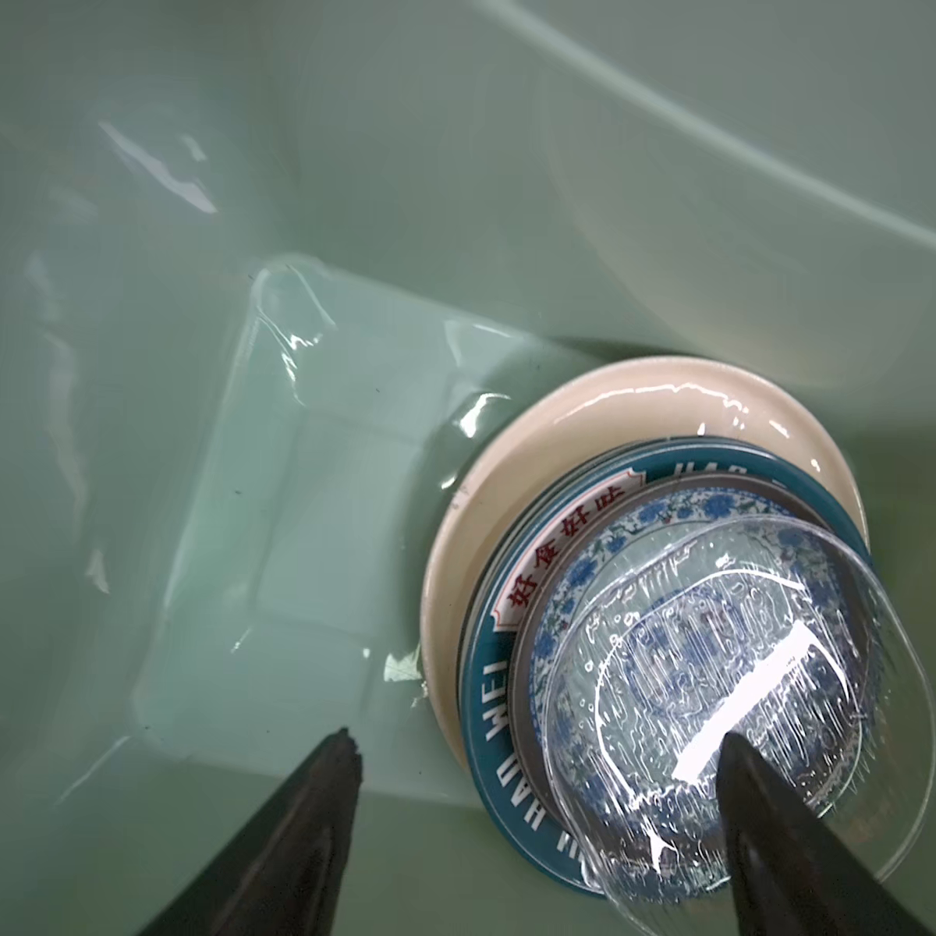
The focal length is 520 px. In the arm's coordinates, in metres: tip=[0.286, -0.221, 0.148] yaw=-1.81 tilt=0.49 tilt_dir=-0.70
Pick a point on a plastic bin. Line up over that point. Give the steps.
Plastic bin: at (41, 325)
Spot straight below the gripper: (475, 599)
Error right in the image ≈ -0.108 m
Error up in the image ≈ 0.079 m
Image right, in the arm's axes = (cos(yaw), sin(yaw)) = (cos(-1.81), sin(-1.81)) = (-0.237, -0.972)
Image up, in the arm's axes = (-sin(yaw), cos(yaw)) = (0.972, -0.237)
Move = error right × image right + error up × image up = -0.108 × (-0.237, -0.972) + 0.079 × (0.972, -0.237) = (0.102, 0.086) m
Target = tip + move = (0.286, -0.221) + (0.102, 0.086) = (0.388, -0.135) m
Length of the move = √(0.102² + 0.086²) = 0.133 m
Already lined up (within 0.02 m)? 0.133 ≥ 0.02, so no
